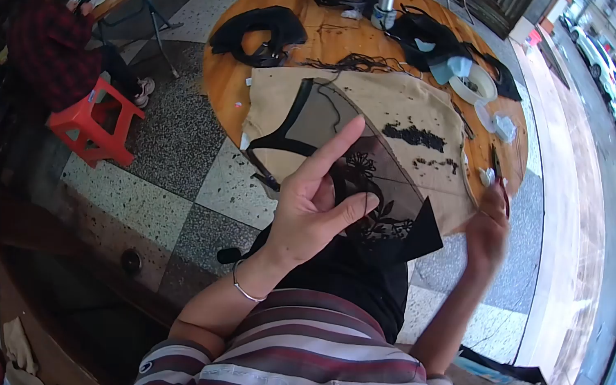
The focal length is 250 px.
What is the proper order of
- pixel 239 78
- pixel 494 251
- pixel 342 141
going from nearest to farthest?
pixel 342 141 → pixel 494 251 → pixel 239 78

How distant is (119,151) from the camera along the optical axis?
3.471 feet

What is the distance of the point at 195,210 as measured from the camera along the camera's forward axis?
3.614ft

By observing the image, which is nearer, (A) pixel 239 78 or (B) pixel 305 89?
(B) pixel 305 89

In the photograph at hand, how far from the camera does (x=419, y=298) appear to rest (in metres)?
1.038

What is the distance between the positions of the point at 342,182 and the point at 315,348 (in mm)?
166

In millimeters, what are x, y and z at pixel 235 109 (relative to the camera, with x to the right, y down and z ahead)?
(-139, -163, 454)

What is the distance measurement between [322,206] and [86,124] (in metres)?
1.308

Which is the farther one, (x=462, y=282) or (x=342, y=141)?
(x=462, y=282)

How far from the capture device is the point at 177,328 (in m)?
0.269

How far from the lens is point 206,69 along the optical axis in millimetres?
485

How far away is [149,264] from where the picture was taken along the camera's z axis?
0.992 m

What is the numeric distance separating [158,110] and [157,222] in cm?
69.4

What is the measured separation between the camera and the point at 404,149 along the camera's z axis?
44.8 centimetres

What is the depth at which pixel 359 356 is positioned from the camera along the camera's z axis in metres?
0.219

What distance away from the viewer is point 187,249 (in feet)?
3.418

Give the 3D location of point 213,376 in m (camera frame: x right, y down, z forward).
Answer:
(-0.077, 0.159, 0.161)

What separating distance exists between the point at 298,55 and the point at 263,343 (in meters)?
0.542

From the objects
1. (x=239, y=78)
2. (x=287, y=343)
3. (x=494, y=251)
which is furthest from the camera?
(x=239, y=78)

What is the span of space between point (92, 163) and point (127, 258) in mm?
677

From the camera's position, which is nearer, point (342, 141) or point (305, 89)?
point (342, 141)

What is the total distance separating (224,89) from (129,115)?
3.390ft

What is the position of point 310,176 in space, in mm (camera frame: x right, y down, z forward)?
(2, -13, 205)
